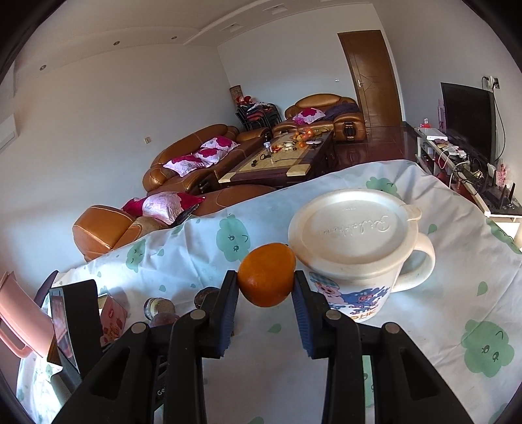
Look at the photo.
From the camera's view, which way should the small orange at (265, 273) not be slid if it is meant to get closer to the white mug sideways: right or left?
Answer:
Left
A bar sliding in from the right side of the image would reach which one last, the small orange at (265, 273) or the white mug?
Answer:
The small orange
